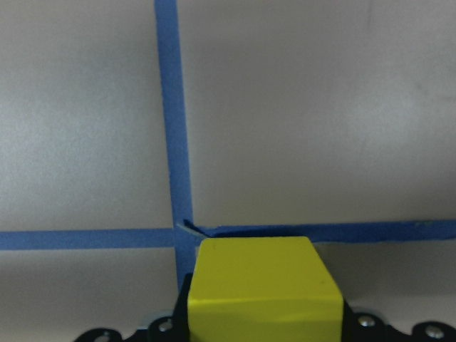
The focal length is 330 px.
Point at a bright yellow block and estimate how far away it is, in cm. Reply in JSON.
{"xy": [260, 288], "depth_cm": 11.8}
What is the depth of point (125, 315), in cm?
17.5
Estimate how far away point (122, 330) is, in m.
0.178
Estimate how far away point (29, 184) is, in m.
0.166
